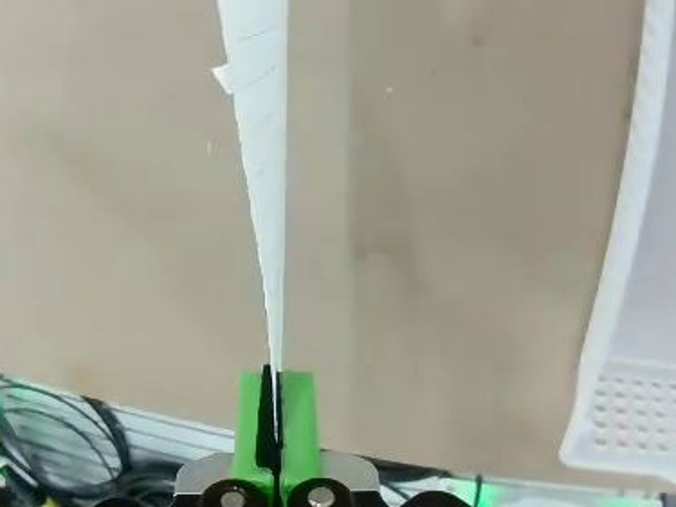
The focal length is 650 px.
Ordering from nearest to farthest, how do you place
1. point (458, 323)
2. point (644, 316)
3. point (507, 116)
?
1. point (507, 116)
2. point (644, 316)
3. point (458, 323)

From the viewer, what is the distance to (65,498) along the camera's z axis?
2.805 ft

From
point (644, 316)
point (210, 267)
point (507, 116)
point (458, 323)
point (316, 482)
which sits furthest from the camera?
point (210, 267)

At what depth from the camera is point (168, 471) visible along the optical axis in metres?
0.756

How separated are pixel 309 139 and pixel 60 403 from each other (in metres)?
0.598

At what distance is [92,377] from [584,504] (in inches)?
18.54

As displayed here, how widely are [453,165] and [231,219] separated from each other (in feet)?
0.448

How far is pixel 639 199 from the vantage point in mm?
257

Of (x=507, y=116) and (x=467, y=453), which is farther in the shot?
(x=467, y=453)

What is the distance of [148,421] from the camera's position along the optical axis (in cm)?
74.1

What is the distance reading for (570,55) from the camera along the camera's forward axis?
289mm

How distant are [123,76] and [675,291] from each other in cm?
33.7

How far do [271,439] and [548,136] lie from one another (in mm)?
242

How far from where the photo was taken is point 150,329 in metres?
0.452

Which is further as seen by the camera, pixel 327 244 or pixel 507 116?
pixel 327 244

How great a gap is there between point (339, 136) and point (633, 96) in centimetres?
15.3

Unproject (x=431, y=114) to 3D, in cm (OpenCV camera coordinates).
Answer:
(4.8, -7.0, 32.4)

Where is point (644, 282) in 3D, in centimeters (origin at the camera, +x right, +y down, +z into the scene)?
(16.9, 1.7, 33.4)

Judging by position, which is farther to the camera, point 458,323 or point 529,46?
point 458,323

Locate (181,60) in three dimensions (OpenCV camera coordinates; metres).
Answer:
(-0.086, -0.106, 0.343)

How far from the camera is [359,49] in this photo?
31.6 cm

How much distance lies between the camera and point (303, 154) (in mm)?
353

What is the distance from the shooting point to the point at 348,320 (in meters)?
0.402
